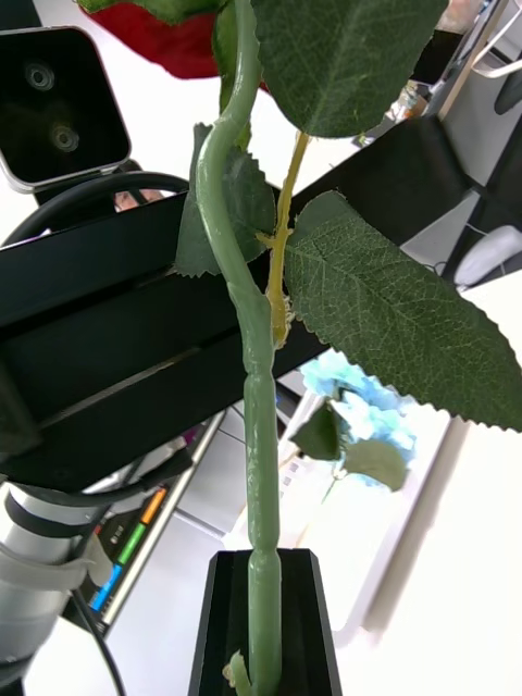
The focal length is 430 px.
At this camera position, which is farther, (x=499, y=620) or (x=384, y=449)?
(x=384, y=449)

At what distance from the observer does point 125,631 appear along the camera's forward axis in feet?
6.754

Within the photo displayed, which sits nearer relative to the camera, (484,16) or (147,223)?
(147,223)

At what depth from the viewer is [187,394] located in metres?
0.119

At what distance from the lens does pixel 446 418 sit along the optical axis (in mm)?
500

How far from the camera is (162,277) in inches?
4.71

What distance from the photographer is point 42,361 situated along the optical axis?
0.109m

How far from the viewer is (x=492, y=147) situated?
2.733 metres

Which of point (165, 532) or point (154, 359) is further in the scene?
point (165, 532)

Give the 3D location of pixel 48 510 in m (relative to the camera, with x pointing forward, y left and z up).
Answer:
(0.269, 0.131, -0.102)

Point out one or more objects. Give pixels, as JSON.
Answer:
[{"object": "stem", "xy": [256, 435]}]

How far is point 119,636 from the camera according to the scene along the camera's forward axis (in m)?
2.047

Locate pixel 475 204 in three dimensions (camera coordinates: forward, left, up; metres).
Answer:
(2.664, -1.384, 0.909)

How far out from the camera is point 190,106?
230.3 centimetres

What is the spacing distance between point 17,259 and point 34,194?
0.049 m

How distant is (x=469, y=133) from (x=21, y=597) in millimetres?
3240

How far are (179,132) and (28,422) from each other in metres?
2.514

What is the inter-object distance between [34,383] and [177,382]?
0.119 ft
